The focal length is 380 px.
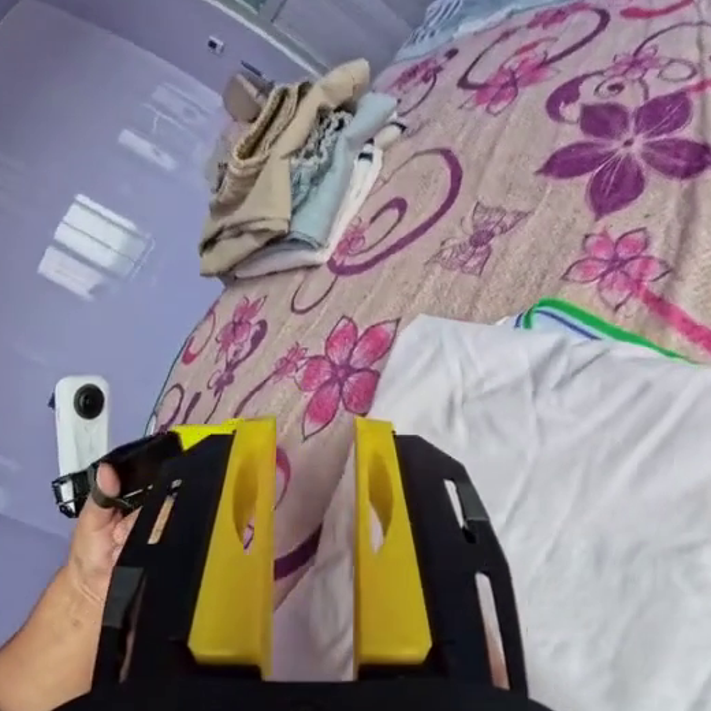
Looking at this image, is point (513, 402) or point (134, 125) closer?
point (513, 402)

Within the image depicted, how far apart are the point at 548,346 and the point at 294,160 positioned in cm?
37.7

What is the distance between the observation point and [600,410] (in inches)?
5.87

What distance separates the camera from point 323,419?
322 mm

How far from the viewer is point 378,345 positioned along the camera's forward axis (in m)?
0.325

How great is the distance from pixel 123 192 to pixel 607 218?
2.469m

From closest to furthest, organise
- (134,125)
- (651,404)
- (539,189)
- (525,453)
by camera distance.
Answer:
(651,404) < (525,453) < (539,189) < (134,125)

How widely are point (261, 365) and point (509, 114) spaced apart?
0.393 meters

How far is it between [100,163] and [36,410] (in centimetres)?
157.8

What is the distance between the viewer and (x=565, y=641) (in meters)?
0.112

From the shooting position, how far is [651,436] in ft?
0.422

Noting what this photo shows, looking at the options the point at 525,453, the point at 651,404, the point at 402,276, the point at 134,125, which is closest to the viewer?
the point at 651,404

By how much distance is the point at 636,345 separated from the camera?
151 mm

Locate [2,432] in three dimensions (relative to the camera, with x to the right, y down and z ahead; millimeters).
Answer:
(-2246, 390, 1768)

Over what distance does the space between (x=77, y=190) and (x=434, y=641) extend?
2616mm

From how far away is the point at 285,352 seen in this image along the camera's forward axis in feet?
1.435

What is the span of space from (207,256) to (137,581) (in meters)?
0.669

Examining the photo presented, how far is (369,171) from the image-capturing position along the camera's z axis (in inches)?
19.81

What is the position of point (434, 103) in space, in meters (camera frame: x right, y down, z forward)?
(0.117, -0.361, 0.494)

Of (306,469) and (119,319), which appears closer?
(306,469)

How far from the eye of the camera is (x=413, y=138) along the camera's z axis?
0.479m

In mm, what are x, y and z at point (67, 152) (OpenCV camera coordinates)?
(-1619, -1288, 1738)
